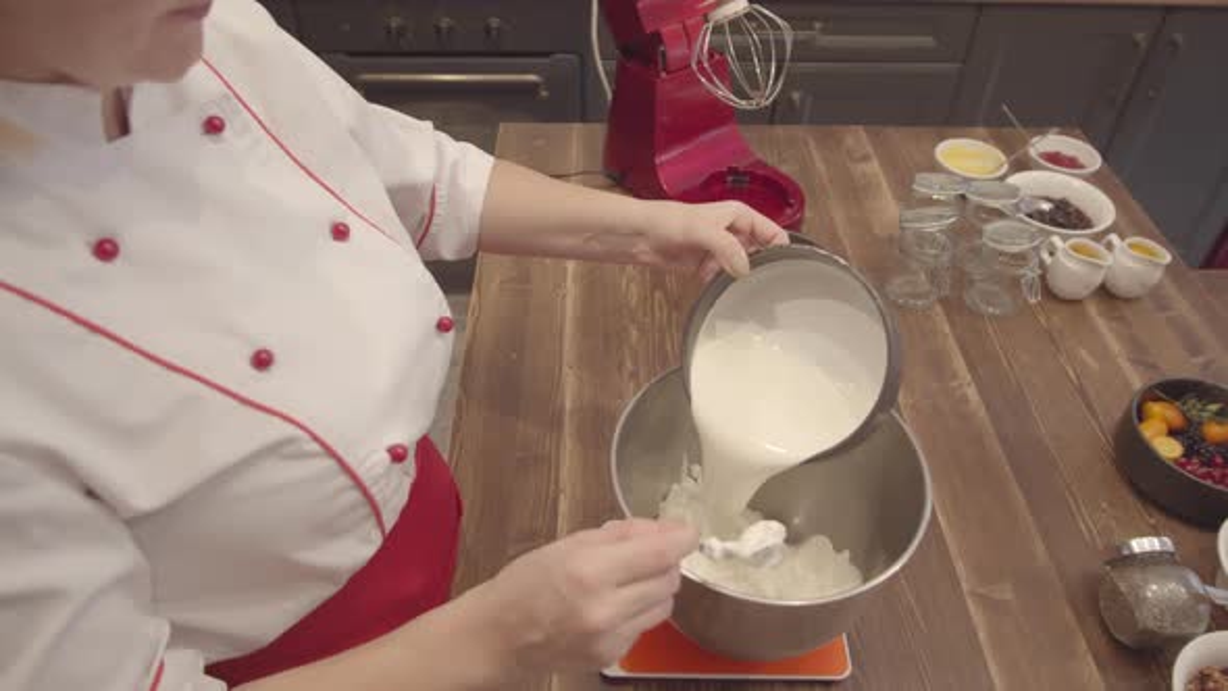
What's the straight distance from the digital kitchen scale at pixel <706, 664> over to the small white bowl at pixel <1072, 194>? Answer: 0.688m
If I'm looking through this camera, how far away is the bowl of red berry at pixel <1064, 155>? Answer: 1.217m
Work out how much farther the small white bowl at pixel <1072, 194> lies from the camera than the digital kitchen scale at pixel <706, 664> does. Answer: 0.398m
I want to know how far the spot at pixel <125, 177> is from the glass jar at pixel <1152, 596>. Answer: 0.712m
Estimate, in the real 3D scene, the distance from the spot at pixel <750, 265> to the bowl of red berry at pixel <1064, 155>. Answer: 0.593m
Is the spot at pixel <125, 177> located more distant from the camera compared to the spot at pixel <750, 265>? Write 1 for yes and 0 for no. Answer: 0
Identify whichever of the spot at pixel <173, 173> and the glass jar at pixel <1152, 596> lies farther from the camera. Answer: the glass jar at pixel <1152, 596>
